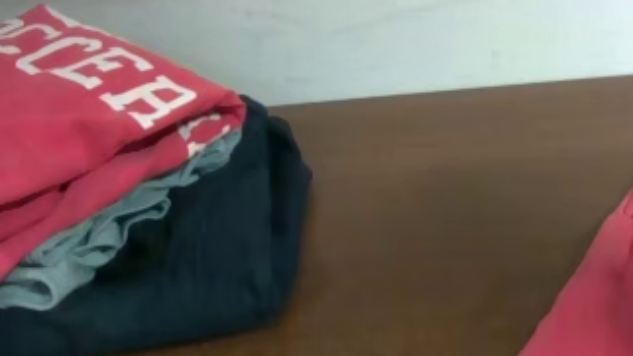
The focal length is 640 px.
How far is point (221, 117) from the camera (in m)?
0.418
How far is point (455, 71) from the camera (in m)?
0.628
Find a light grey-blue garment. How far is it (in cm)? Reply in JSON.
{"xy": [54, 272], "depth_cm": 31.5}
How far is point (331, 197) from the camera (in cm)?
47.1
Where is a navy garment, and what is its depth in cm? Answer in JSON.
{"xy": [193, 284], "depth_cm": 33.6}
